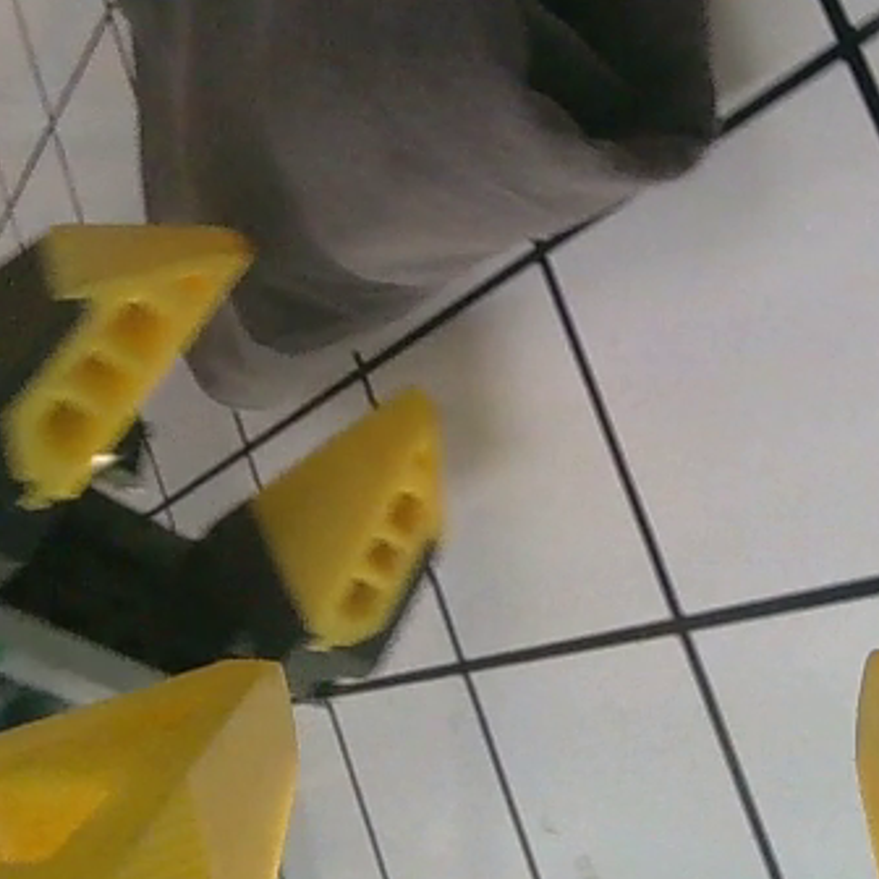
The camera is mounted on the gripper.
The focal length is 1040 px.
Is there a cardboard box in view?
No.
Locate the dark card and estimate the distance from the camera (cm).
I don't see the dark card anywhere in the frame.
